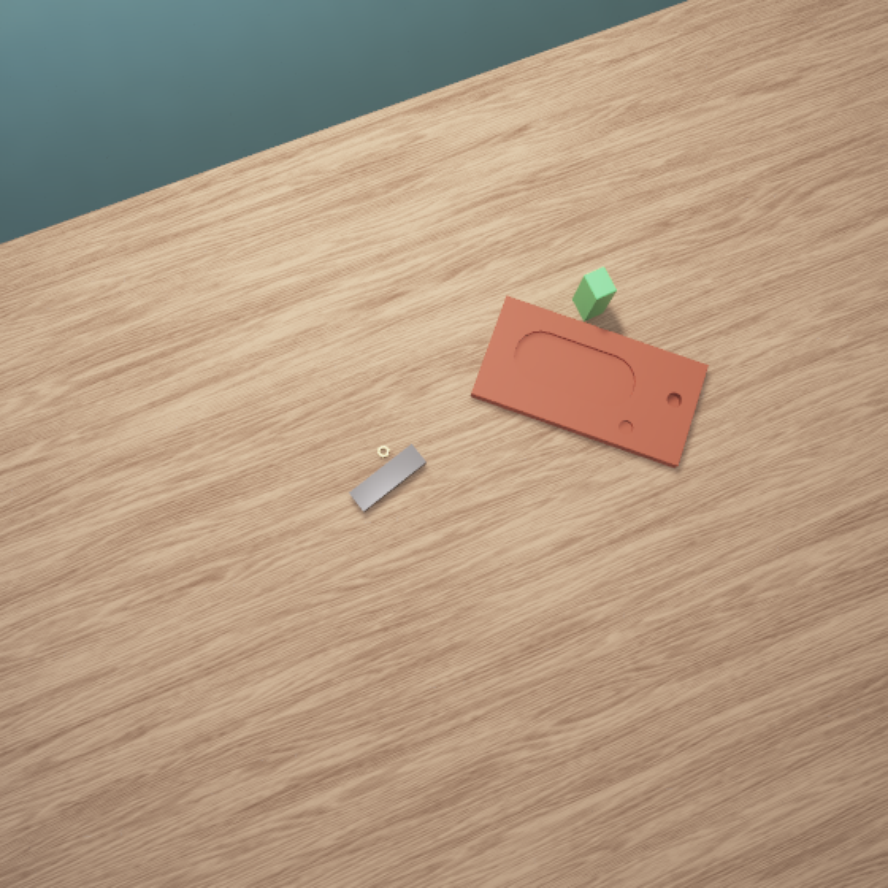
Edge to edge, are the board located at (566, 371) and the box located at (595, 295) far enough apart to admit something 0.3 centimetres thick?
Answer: yes
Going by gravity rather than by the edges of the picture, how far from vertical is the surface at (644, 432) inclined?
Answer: approx. 90 deg
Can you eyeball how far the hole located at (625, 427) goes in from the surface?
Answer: approx. 0.4 centimetres
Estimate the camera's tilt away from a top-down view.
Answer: approx. 11 deg
